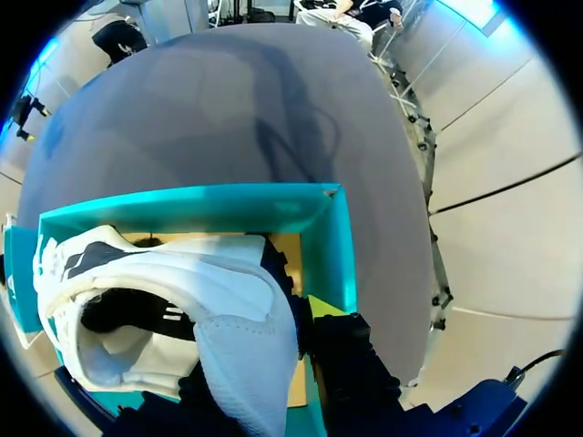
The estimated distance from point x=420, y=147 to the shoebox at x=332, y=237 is 1.671 m.
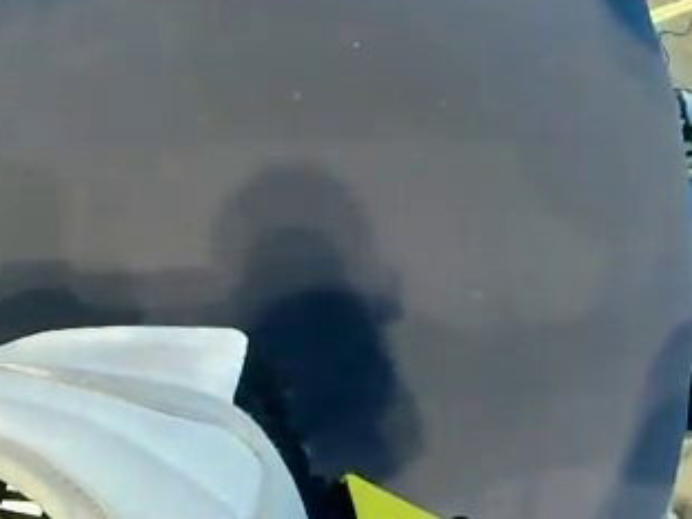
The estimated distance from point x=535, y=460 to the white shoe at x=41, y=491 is 0.359 m.
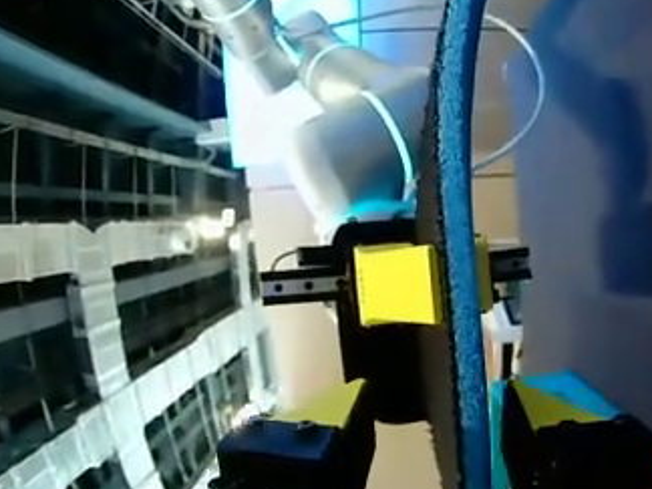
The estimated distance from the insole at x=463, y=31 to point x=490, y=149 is 2.112 m.
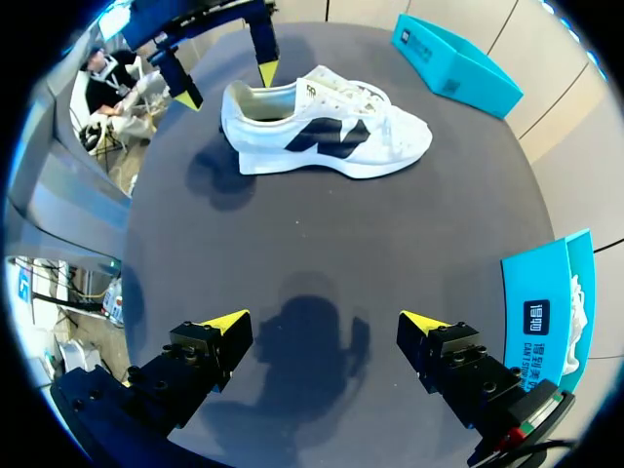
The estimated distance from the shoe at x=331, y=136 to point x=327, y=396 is 0.307 m.
